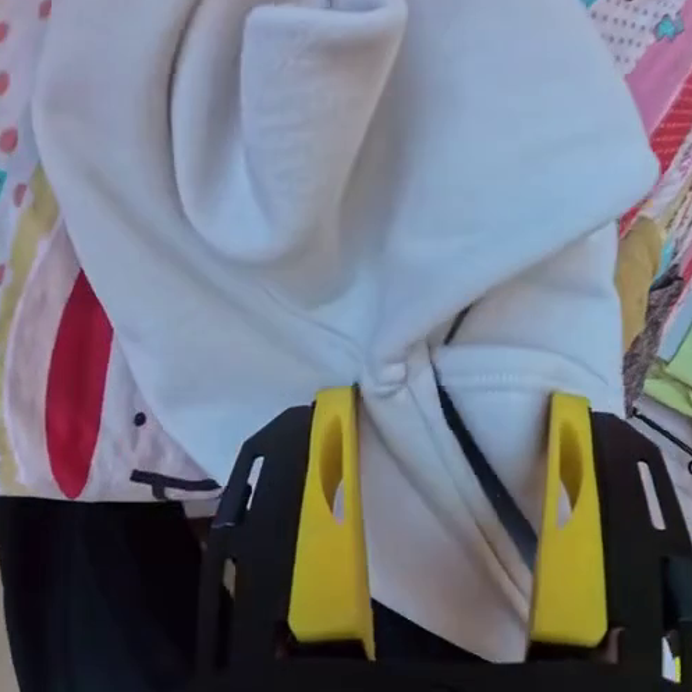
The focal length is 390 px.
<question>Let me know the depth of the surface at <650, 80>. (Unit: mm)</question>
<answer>Roughly 324 mm.</answer>
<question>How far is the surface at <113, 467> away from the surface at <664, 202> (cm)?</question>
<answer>It comes to 80.0 cm.</answer>
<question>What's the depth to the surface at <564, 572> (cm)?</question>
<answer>Maybe 5.7 cm.</answer>
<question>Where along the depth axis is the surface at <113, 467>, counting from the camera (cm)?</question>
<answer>Roughly 22.3 cm.</answer>
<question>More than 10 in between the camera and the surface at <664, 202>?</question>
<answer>Yes.</answer>
